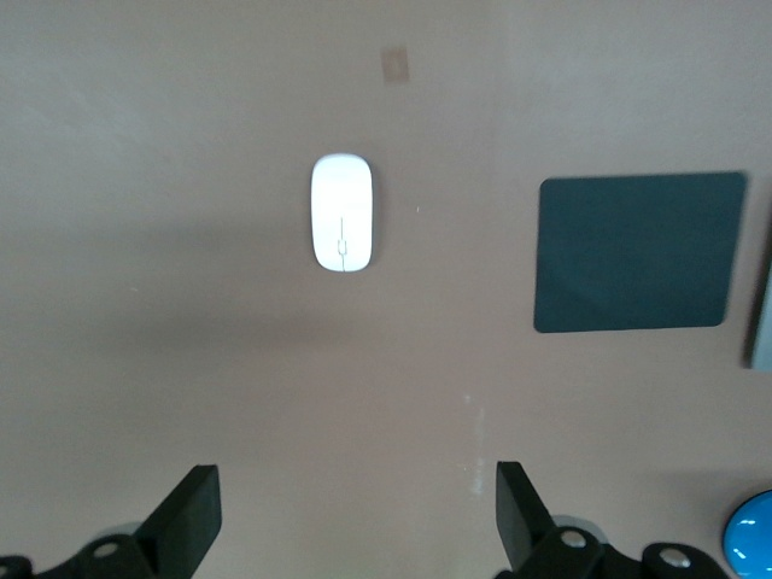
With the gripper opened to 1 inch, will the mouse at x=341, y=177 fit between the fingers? no
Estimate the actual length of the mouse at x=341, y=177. Around 4.5 inches long.
